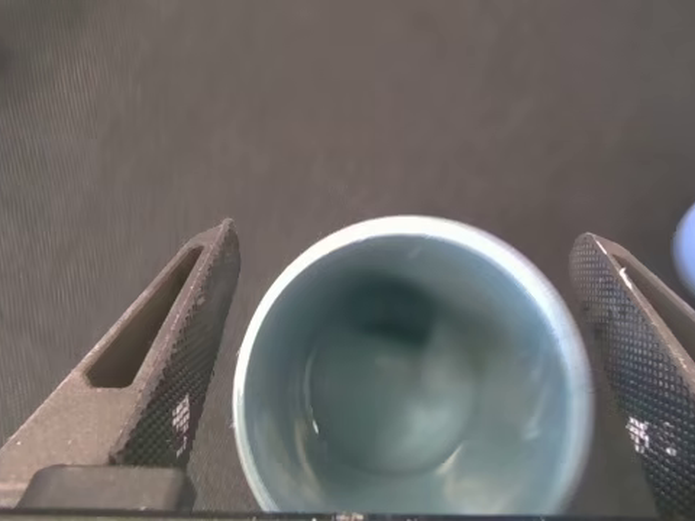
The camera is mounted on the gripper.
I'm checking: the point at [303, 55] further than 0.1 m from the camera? yes
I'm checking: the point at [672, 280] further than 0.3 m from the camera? no
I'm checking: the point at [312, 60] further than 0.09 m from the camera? yes
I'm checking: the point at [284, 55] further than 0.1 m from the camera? yes
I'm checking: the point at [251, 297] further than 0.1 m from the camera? yes
